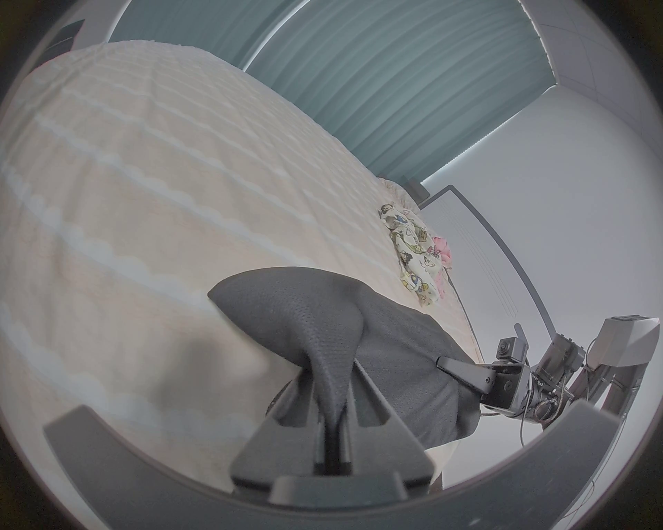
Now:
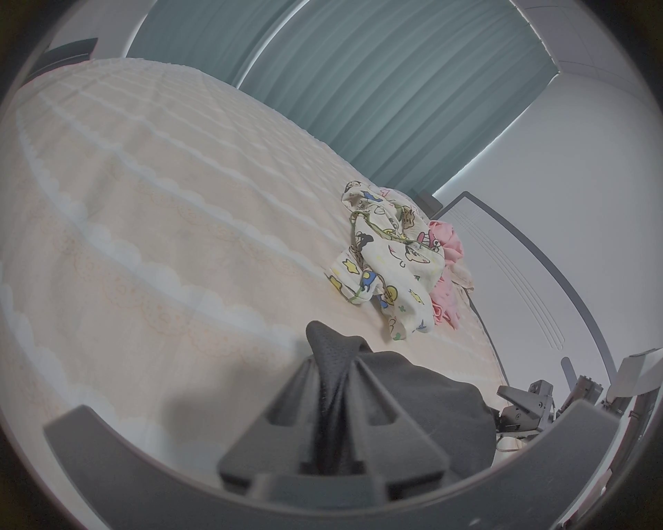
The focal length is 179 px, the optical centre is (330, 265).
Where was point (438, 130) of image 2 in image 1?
[433, 127]
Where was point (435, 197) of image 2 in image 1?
[423, 185]
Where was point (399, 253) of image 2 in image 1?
[422, 262]
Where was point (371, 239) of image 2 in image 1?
[411, 257]
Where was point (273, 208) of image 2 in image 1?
[376, 246]
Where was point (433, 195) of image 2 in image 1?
[421, 183]
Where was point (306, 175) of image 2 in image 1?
[363, 203]
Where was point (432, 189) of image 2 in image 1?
[420, 177]
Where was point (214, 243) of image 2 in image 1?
[380, 276]
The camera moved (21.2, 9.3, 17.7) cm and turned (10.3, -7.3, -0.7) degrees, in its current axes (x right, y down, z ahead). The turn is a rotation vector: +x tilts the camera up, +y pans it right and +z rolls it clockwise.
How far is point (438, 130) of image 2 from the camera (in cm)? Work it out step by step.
In image 1: (433, 127)
Lens distortion: too large to triangulate
Estimated depth ≈ 105.6 cm
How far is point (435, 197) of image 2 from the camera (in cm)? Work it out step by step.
In image 1: (423, 185)
Lens distortion: too large to triangulate
Estimated depth ≈ 136.3 cm
